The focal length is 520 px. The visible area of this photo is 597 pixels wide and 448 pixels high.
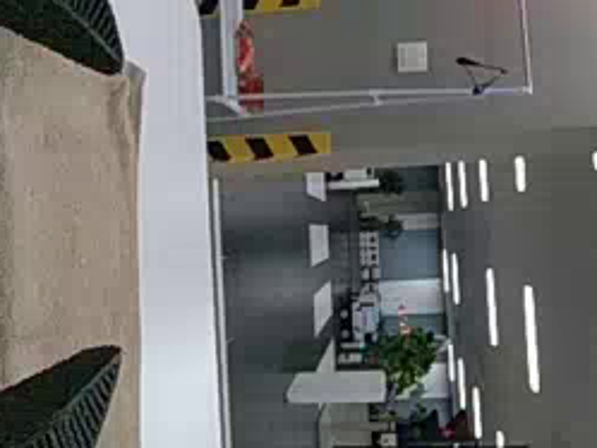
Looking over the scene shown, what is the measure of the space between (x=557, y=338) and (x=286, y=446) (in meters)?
2.958

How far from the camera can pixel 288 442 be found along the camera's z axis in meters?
4.809

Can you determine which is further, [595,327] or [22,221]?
[595,327]

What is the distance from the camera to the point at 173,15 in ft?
1.852

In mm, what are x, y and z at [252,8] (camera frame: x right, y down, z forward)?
(-195, -937, 2235)

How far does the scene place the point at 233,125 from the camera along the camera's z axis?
7.249 ft

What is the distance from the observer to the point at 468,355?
8474mm

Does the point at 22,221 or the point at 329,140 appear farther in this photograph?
the point at 329,140

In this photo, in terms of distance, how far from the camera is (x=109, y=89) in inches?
16.01

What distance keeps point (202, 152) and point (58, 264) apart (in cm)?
30.6

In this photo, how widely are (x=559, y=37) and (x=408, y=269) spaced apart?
7.426m

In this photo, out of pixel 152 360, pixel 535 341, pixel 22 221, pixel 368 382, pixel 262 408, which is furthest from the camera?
pixel 535 341

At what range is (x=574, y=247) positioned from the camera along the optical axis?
4593 mm

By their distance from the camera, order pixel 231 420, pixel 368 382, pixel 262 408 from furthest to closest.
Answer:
1. pixel 368 382
2. pixel 262 408
3. pixel 231 420

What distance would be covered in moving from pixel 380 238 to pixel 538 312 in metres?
3.742

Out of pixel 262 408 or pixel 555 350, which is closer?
pixel 262 408

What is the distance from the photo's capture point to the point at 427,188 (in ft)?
30.164

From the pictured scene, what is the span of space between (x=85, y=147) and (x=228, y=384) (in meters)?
3.170

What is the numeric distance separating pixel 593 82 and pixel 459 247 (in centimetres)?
677.0

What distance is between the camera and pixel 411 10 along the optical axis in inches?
83.19

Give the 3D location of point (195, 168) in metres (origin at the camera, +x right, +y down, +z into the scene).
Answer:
(-0.117, -0.063, 0.600)

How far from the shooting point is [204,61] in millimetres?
2262

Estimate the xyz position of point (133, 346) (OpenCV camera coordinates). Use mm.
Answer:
(-132, 98, 429)
